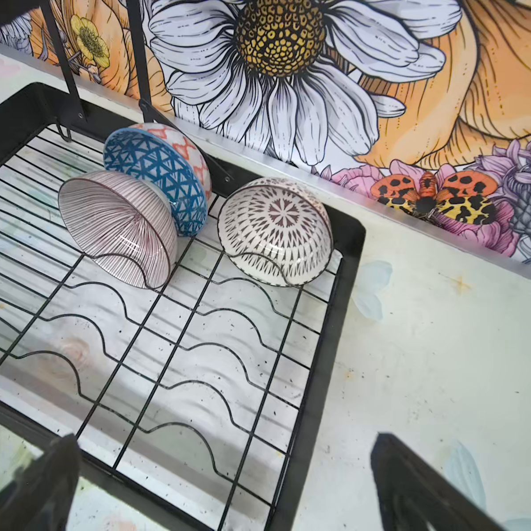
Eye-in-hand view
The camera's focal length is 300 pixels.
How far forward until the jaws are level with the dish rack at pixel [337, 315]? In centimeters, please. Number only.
16.2

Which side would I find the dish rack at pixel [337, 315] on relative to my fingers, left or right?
right

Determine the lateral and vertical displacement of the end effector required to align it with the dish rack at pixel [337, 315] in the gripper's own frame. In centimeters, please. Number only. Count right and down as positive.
10.2, 5.8

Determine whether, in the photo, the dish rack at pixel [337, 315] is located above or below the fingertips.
above

